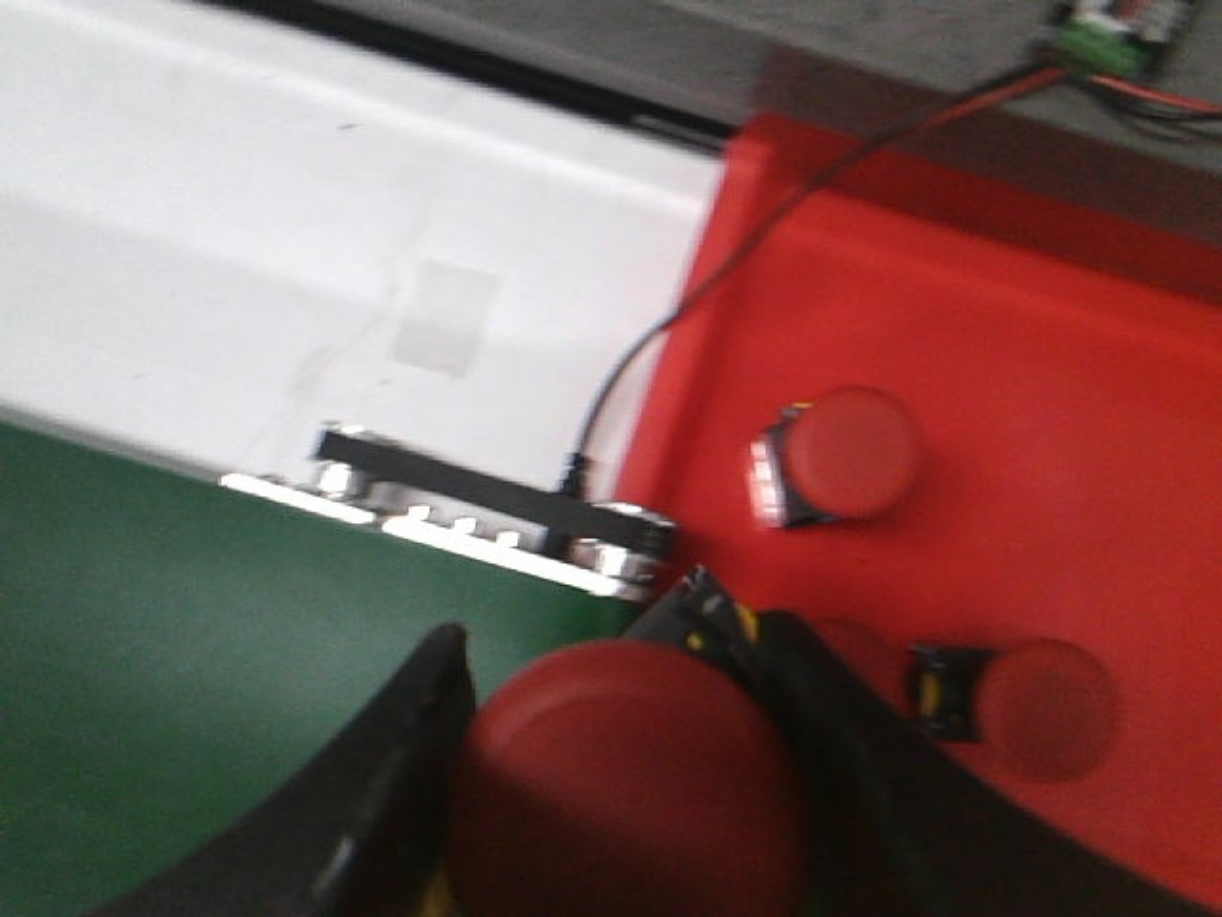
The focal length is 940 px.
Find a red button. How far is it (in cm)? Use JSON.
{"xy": [850, 447], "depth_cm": 26.4}
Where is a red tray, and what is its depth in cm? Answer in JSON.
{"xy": [1058, 381], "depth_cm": 34.5}
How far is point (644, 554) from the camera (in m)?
0.267
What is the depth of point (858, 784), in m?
0.077
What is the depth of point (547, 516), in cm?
27.2
